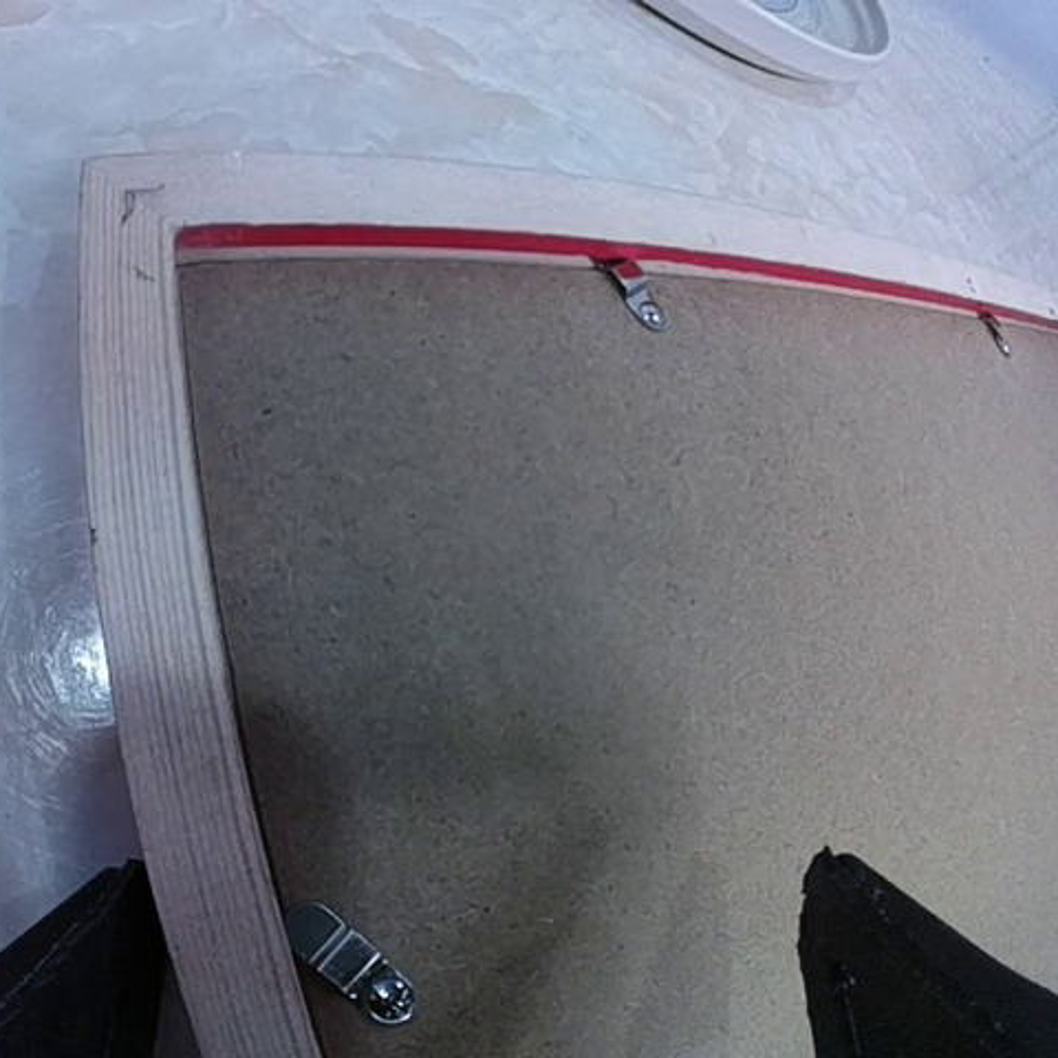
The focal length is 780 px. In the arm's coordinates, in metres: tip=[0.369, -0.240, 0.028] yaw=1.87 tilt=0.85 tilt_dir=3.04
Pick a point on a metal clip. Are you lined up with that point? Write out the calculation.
Metal clip: at (325, 942)
Where the gripper would land if it went straight down: (445, 903)
Error right in the picture ≈ -0.018 m
Error up in the picture ≈ -0.005 m
Picture right, in the arm's axes = (cos(yaw), sin(yaw)) = (cos(1.87), sin(1.87)) = (-0.295, 0.956)
Picture up, in the arm's axes = (-sin(yaw), cos(yaw)) = (-0.956, -0.295)
Move = error right * picture right + error up * picture up = -0.018 * (-0.295, 0.956) + (-0.005) * (-0.956, -0.295) = (0.010, -0.016) m
New position = tip + move = (0.369, -0.240) + (0.010, -0.016) = (0.379, -0.256) m
Length of the move = sqrt(0.010^2 + (-0.016)^2) = 0.019 m
Lined up (within 0.02 m)? 0.019 < 0.02, so yes
